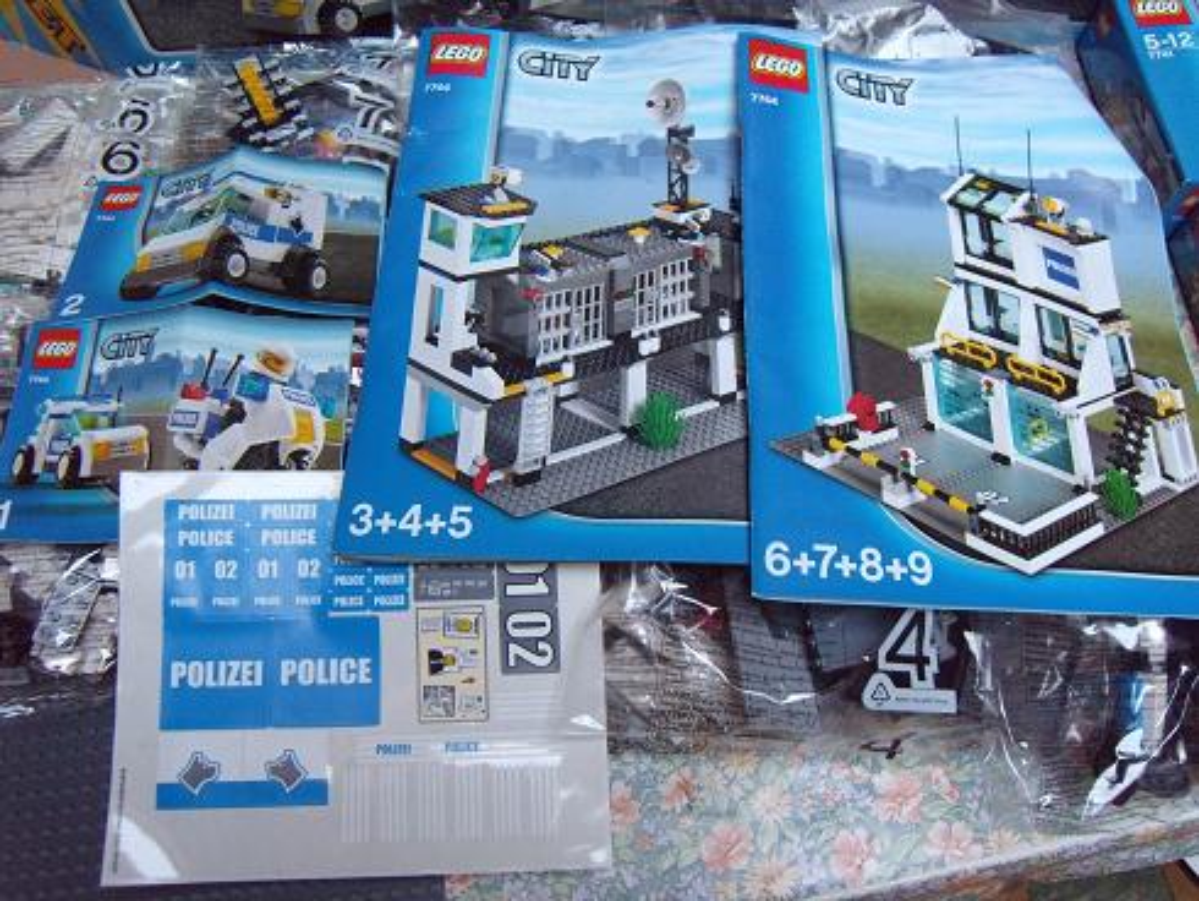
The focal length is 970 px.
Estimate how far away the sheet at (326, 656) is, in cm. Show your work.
Endpoints: (117, 678), (605, 678)
True size: about 20.8 cm
Apparent size = 605 - 117 = 488 px
Depth = focal length * true size / apparent size = 970 * 20.8 / 488 = 41.3 cm
